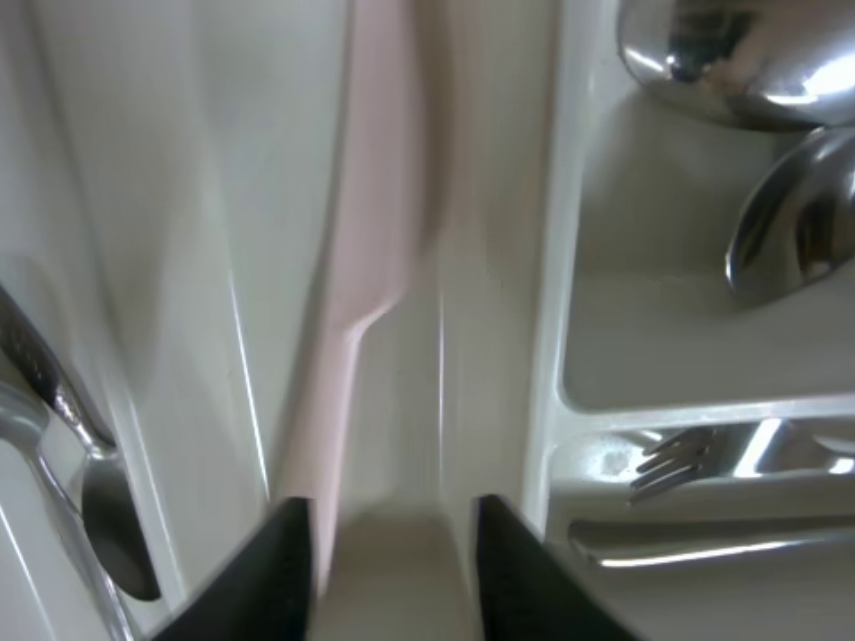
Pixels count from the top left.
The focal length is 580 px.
The off-center distance of the spoon @ x=843, y=187 from the gripper centerline is 11.1 cm right.
Only counting the approach direction, the shiny metal utensil @ x=772, y=64 is forward of the fingertip plane by 7.5 cm.
The axial distance from the jaws to the spoon @ x=843, y=187 is 7.2 cm.
Compared with the fingertips, the shiny metal utensil @ x=772, y=64 sits off to the side by 8.7 cm right.
